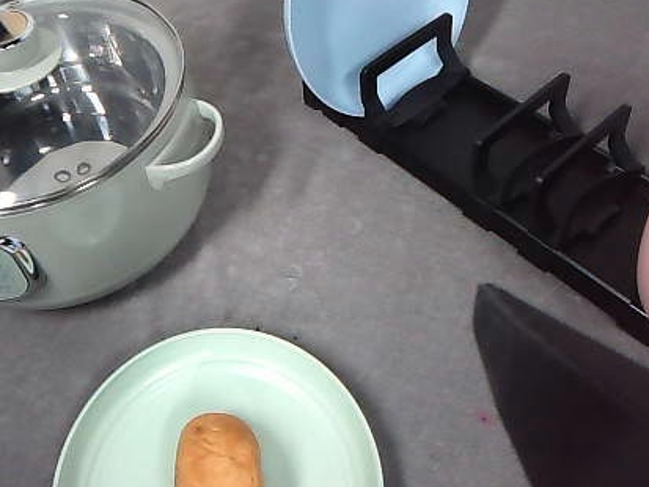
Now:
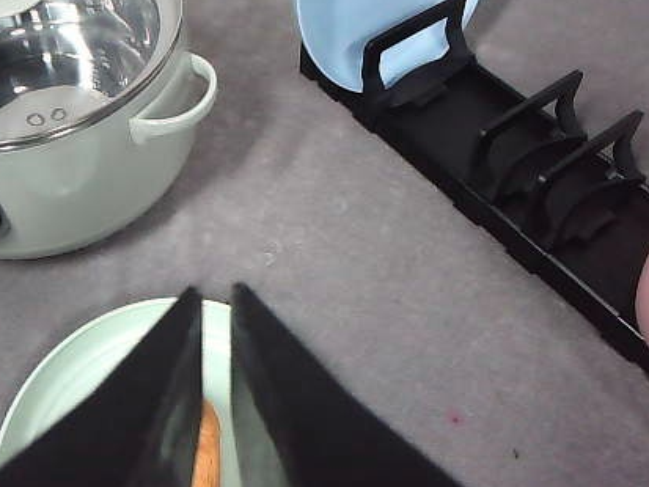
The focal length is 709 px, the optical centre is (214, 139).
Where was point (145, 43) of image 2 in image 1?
[154, 92]
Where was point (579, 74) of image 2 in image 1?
[565, 76]
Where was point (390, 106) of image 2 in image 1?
[392, 126]
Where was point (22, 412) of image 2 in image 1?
[74, 452]
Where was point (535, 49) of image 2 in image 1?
[527, 56]
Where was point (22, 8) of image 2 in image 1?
[39, 77]
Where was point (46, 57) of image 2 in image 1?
[65, 117]
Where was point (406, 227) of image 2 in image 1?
[419, 239]
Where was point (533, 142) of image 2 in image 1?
[532, 145]
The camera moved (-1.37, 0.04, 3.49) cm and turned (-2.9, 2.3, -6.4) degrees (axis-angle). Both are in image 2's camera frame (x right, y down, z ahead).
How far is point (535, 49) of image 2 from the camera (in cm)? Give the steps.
In image 1: (527, 56)
Lens distortion: small
With the camera's turn undone = (527, 56) rotated by (2.9, -2.3, 6.4) degrees = (504, 55)
Shift in x = 504 - 535 = -31 px
Pixels from centre = 504 - 214 = 290 px
Depth = (focal length * move right - pixels from centre * move ahead) / shift = (709 * (-1.37) - 290 * 3.49) / (-31) = (-971.33 - 1012.1) / (-31) = -1983.43 / (-31) = 64.0 cm
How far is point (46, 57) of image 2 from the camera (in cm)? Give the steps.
In image 1: (65, 117)
Lens distortion: small
With the camera's turn undone = (65, 117) rotated by (2.9, -2.3, 6.4) degrees = (40, 62)
Shift in x = 40 - 46 = -6 px, too small to triangulate
Estimated depth ~ 58.6 cm
